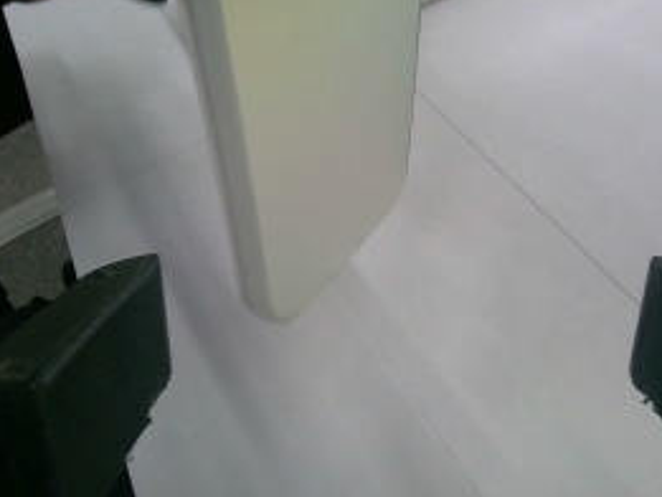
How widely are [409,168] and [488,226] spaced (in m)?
0.051

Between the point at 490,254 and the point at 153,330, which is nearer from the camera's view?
the point at 153,330

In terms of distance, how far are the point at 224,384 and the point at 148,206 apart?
0.377ft

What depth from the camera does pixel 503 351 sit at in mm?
209

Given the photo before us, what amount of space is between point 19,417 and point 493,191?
224 millimetres

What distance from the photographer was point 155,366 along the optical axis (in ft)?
0.303

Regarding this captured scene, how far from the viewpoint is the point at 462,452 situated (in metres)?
0.191

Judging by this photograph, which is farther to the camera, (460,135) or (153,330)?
(460,135)

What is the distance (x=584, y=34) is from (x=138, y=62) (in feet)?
0.903

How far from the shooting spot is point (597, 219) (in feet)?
0.761

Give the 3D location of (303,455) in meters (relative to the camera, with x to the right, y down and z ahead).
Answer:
(-0.010, 0.077, 0.204)

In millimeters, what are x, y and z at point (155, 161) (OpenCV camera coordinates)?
(-98, -49, 312)

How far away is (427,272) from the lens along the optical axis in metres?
0.235

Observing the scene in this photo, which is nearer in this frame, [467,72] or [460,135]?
[460,135]

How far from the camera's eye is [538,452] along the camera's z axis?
18.6 cm

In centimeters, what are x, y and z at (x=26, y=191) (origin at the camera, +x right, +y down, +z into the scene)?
(-92.8, -17.4, 170.9)

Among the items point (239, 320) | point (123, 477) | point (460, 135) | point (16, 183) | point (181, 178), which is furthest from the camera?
point (16, 183)

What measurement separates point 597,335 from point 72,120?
31.9cm

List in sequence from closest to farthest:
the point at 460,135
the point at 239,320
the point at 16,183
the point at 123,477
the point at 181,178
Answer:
1. the point at 123,477
2. the point at 239,320
3. the point at 460,135
4. the point at 181,178
5. the point at 16,183

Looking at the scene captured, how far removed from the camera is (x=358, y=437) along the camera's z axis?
0.202m

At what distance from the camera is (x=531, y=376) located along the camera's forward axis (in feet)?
0.659

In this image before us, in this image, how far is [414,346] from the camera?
0.715 ft

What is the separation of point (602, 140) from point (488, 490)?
0.168m
